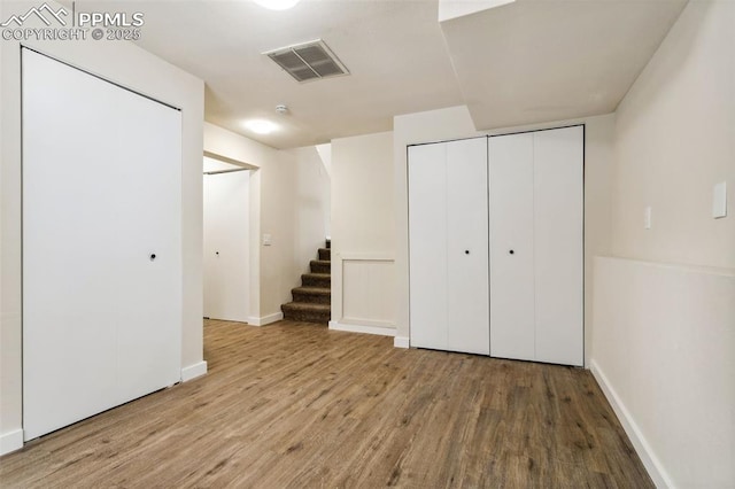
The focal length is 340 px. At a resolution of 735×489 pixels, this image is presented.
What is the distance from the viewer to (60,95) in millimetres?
2008

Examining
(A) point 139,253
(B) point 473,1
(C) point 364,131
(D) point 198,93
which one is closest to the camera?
(B) point 473,1

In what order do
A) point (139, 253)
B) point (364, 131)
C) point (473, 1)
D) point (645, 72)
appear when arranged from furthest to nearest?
point (364, 131) → point (139, 253) → point (645, 72) → point (473, 1)

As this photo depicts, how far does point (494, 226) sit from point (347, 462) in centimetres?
244

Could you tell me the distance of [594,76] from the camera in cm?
217

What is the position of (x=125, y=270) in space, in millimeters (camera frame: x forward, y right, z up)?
(2344, -1678, -179)

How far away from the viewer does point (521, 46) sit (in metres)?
1.80

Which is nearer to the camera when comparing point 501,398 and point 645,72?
point 645,72

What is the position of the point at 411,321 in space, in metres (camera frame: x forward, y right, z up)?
(3.69, 0.48, -0.85)

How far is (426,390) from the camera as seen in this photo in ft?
8.49

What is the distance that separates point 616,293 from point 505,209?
1231 millimetres

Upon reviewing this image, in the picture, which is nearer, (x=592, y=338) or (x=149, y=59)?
(x=149, y=59)

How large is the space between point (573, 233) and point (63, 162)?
3.83 meters

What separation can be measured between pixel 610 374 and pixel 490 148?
2.14 metres

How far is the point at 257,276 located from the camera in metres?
4.69

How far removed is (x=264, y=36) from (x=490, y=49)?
1.46 m

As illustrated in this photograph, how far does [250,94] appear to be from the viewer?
124 inches

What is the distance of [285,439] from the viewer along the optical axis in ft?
6.33

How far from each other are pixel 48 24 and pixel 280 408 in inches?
107

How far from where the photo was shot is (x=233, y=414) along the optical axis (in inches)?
87.0

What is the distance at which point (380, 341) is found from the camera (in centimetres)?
396

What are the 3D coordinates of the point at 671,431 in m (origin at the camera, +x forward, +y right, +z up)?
(1.43, 1.29, -0.79)

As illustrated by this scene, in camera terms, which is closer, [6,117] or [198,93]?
[6,117]
